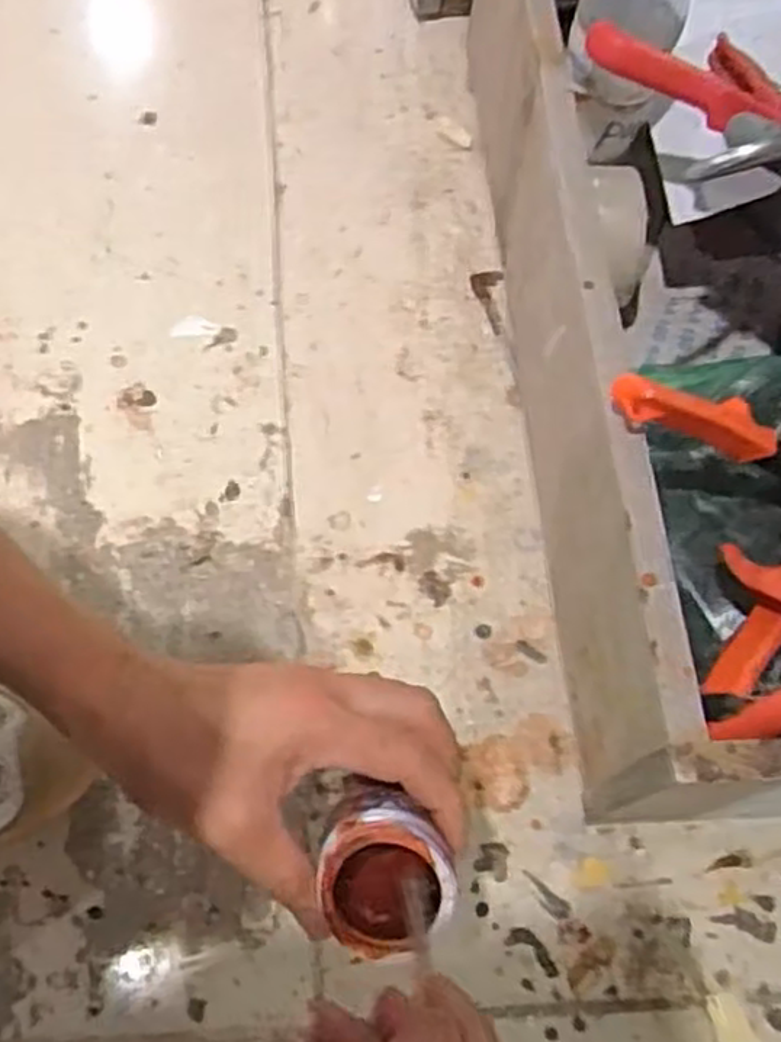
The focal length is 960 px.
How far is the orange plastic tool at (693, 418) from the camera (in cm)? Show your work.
Opposite edges: (609, 389), (778, 442)
Real size across the line of sight ~ 8.8 cm
Size in pixels = sqrt((778 - 609)**2 + (442 - 389)**2) = 177 px
Distance = focal length * real size / size in pixels = 960 * 8.8 / 177 = 47.7 cm
